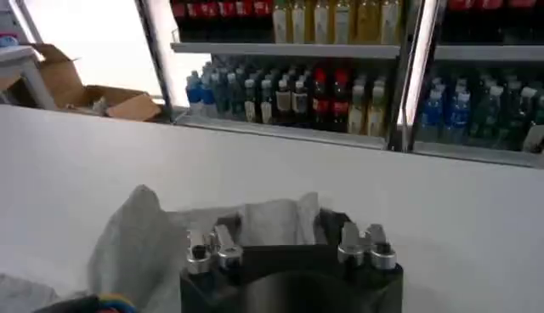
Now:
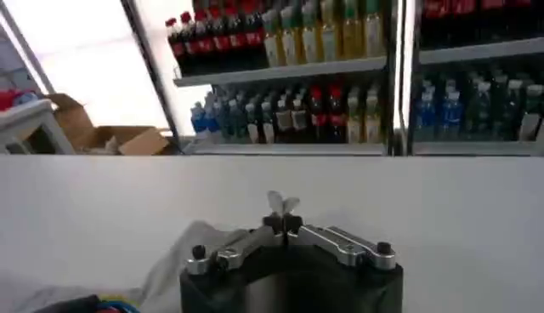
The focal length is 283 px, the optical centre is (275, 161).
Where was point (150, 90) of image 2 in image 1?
[144, 52]
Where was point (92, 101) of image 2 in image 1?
[82, 57]
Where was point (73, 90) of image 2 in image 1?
[62, 43]
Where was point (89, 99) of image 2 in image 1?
[80, 54]
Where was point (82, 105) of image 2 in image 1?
[71, 60]
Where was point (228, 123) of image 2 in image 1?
[224, 97]
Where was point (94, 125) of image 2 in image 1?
[83, 83]
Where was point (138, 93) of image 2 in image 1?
[132, 54]
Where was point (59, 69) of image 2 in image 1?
[47, 17]
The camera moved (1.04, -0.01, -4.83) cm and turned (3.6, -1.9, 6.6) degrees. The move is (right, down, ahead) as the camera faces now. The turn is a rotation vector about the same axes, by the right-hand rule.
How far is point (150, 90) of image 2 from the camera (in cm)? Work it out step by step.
Same point in image 1: (144, 52)
Lens distortion: small
Without the rotation = (144, 52) rotated by (-3.6, 1.9, -6.6) degrees = (148, 88)
Parallax in x = 148 - 150 = -2 px, too small to triangulate
Estimated depth ≈ 218.7 cm
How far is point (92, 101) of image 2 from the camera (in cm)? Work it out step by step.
Same point in image 1: (82, 57)
Lens distortion: small
Without the rotation = (82, 57) rotated by (-3.6, 1.9, -6.6) degrees = (90, 100)
Parallax in x = 90 - 92 = -2 px, too small to triangulate
Estimated depth ≈ 245.7 cm
